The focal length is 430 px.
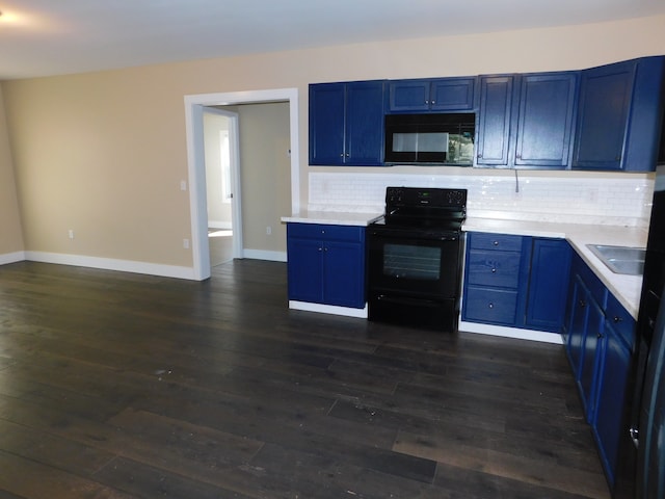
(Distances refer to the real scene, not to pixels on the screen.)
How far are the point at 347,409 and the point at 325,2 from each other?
8.67ft

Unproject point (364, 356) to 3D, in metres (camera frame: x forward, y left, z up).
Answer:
(3.22, -0.24, -0.79)

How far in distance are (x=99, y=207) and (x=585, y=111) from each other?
5570 mm

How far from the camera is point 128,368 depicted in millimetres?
2996

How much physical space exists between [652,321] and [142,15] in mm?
3613

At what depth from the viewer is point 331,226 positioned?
3.89m

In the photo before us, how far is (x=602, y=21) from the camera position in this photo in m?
3.32

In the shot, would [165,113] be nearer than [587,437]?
No

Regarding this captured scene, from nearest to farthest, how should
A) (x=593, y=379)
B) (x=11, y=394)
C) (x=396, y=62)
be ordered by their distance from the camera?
(x=593, y=379)
(x=11, y=394)
(x=396, y=62)

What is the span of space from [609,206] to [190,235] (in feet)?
14.2

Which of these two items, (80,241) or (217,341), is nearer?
(217,341)

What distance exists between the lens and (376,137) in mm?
3902

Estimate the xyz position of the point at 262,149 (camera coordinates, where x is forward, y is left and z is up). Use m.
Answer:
(6.08, 0.99, 1.41)

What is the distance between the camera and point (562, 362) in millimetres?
3113

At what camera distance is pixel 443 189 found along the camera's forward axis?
13.0 feet

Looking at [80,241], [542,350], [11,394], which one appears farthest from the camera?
[80,241]

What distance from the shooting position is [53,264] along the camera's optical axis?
6.10 metres

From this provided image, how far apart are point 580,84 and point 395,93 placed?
4.71ft

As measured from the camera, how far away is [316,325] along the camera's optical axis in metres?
3.80

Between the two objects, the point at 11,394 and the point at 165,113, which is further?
the point at 165,113

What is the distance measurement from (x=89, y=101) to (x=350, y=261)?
407 cm

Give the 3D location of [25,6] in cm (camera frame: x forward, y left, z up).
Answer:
(302, 214, 169)

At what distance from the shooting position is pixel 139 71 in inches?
200
